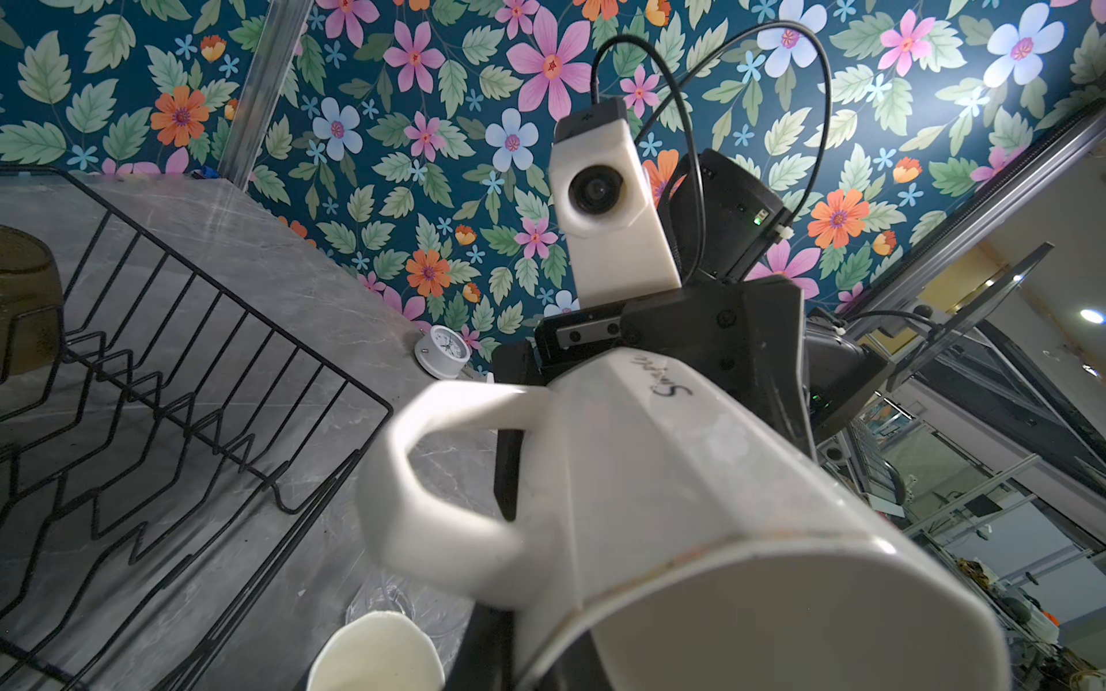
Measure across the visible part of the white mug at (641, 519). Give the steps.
Real size ≈ 8.4 cm
Edges: (361, 519), (882, 519)
Size in the image = 882 − 361 = 521 px
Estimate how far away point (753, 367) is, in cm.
13.9
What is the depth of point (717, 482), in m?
0.06
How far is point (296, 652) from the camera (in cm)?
29.5
